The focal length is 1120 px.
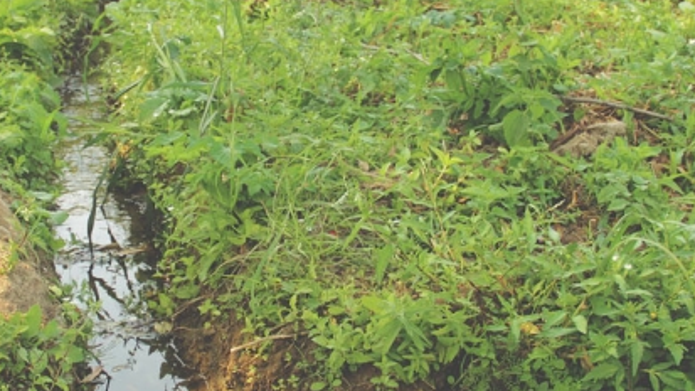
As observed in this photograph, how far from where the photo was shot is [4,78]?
4.79 metres

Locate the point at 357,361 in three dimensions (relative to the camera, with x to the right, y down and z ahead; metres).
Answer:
(0.03, 0.49, 3.27)

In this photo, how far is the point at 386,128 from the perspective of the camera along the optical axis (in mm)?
4300

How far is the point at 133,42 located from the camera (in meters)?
5.17

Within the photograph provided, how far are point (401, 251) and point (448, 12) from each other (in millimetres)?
1500

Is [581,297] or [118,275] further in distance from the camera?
[118,275]

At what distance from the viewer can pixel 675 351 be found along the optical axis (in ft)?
10.1

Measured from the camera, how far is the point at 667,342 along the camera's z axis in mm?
3102

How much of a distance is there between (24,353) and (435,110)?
73.5 inches

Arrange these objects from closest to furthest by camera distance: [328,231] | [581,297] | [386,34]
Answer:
[581,297]
[328,231]
[386,34]

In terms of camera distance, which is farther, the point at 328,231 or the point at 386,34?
the point at 386,34

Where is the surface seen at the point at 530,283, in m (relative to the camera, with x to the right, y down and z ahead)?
(0.54, 0.26, 3.35)

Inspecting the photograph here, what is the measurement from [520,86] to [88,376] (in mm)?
1901

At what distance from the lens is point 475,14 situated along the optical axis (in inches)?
202

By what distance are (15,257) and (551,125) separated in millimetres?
1982

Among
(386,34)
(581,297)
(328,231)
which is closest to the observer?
(581,297)

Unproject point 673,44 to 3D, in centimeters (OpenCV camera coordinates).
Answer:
(134, -62, 479)

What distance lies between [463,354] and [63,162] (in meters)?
2.37

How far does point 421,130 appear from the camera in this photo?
416cm

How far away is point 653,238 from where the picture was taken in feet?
11.6

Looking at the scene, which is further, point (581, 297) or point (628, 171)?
point (628, 171)

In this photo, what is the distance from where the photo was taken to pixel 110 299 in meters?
4.23

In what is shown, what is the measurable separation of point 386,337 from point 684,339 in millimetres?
808
